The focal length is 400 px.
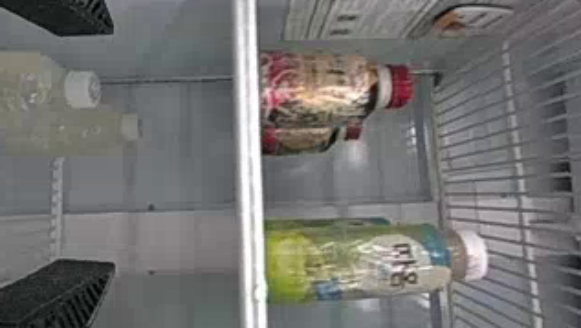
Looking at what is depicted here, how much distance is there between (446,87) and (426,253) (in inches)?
13.66

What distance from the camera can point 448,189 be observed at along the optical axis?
0.602 meters

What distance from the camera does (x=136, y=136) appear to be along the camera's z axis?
441 mm

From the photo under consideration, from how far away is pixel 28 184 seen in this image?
0.503 meters

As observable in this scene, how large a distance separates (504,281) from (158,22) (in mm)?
563

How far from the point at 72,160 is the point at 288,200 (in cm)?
33.1

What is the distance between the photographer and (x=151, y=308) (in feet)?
1.875

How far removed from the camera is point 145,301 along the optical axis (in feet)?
1.874

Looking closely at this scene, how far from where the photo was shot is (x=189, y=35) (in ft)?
1.387

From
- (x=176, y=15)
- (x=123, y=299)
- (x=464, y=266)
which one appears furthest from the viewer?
(x=123, y=299)

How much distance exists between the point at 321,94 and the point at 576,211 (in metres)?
0.500

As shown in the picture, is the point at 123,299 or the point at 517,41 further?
the point at 123,299

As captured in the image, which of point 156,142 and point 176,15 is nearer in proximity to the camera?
point 176,15

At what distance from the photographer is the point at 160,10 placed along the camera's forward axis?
0.360 m

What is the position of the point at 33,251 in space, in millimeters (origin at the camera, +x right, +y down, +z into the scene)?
(-346, 119, 514)

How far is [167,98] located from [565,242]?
619mm

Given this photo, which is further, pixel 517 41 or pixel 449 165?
pixel 449 165

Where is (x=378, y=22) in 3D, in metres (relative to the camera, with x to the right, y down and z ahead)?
(0.091, -0.148, 0.418)

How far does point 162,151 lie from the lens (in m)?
0.589

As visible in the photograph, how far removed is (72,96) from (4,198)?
252mm

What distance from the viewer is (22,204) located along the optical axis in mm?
492

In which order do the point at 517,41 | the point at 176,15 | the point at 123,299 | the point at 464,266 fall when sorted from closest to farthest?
the point at 464,266 < the point at 176,15 < the point at 517,41 < the point at 123,299

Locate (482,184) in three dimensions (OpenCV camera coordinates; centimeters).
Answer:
(26.5, 2.7, 57.5)
